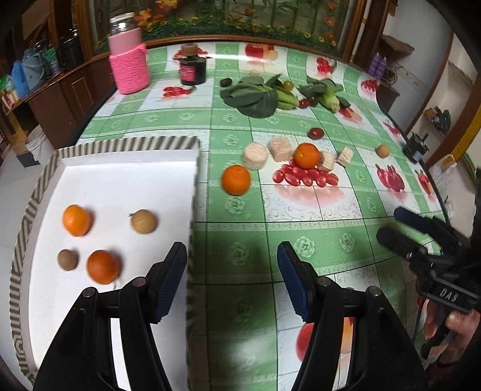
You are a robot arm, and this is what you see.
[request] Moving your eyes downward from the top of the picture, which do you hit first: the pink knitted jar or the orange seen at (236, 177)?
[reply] The pink knitted jar.
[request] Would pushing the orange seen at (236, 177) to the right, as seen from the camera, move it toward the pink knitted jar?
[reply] No.
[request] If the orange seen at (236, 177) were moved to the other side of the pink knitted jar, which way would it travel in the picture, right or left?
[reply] Left.
